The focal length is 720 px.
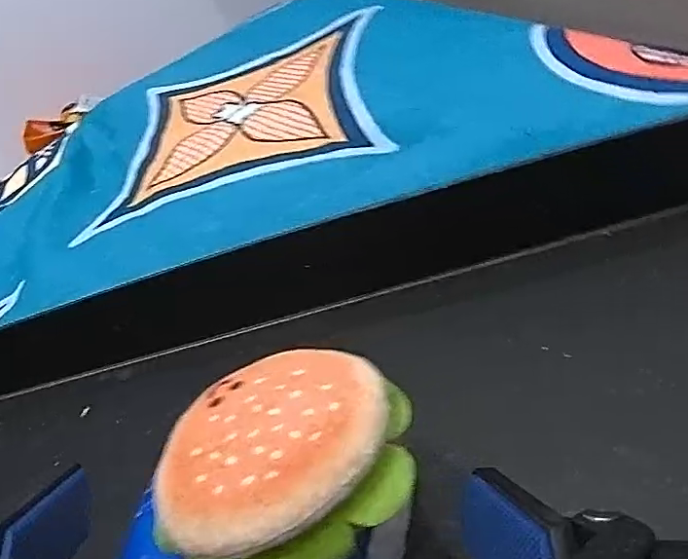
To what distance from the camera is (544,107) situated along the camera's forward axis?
0.308 meters

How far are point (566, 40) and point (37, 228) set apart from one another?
0.316 meters

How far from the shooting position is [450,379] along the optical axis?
21.2 centimetres

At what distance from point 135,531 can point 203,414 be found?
0.049m

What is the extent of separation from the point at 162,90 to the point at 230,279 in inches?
12.43

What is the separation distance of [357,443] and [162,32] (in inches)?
57.85

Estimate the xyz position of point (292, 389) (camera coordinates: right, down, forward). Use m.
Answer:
(-0.011, 0.024, 0.156)

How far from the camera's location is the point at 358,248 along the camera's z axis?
24.3 centimetres

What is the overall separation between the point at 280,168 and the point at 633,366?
21.9cm

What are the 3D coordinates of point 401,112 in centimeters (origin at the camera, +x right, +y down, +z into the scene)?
(2.9, -8.3, 35.6)

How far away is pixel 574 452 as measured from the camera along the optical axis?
17.7 cm

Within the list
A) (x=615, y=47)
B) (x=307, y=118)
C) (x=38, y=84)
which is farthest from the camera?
(x=38, y=84)

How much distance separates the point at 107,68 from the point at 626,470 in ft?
4.811

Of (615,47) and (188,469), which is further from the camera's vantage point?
(615,47)

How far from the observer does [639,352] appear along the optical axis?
7.55 inches

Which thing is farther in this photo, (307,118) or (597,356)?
(307,118)

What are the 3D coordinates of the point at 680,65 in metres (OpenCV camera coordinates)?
(0.151, -0.095, 0.290)

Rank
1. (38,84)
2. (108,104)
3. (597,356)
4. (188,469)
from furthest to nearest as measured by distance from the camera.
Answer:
(38,84) → (108,104) → (597,356) → (188,469)

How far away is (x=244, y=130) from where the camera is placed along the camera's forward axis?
0.408 meters

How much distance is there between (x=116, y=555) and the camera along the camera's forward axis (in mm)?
205

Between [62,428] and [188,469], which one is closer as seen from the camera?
[188,469]

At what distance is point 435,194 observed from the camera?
23.1 cm

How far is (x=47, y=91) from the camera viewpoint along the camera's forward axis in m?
1.397
